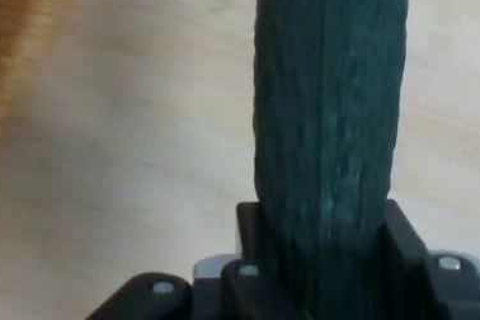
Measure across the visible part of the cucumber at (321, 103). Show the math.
Actual span ~ 3.1 cm
Edges: (256, 99), (398, 108)
Span in pixels = sqrt((398 - 256)**2 + (108 - 99)**2) = 142 px
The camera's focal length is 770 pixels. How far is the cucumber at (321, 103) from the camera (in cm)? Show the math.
Depth = focal length * actual span / span in pixels = 770 * 3.1 / 142 = 16.8 cm
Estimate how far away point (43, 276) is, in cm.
33.8
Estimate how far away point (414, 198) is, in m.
0.37
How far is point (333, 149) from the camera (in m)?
0.17
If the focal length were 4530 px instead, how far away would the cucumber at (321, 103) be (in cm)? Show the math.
Depth = focal length * actual span / span in pixels = 4530 * 3.1 / 142 = 98.9 cm
